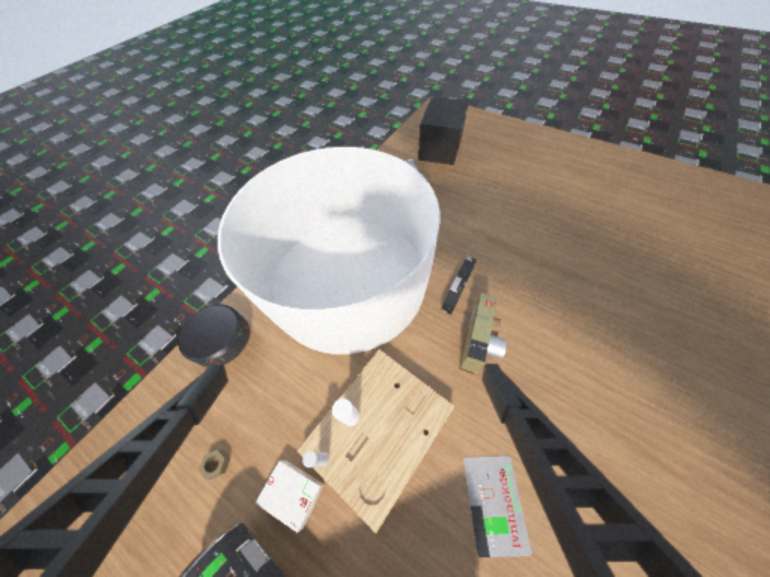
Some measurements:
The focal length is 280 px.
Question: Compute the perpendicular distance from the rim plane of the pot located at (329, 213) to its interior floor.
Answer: 5.5 in

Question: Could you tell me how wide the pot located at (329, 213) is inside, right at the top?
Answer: 10.0 in

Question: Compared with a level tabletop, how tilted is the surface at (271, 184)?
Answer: 90 degrees

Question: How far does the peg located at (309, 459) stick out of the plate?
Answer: 2.2 in

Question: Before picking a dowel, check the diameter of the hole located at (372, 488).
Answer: 1.1 in

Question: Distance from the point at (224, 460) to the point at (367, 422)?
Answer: 6.7 in

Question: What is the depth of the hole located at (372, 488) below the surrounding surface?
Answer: 0.2 in

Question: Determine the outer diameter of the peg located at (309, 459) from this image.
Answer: 0.5 in

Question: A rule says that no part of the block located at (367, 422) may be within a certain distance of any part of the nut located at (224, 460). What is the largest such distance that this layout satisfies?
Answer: 3.4 in

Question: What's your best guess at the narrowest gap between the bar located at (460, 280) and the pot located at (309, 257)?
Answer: 1.1 in

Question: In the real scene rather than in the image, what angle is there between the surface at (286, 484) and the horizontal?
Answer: 0 degrees

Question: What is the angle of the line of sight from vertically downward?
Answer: 31 degrees

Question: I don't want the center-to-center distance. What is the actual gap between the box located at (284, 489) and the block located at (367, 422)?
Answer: 0.3 in

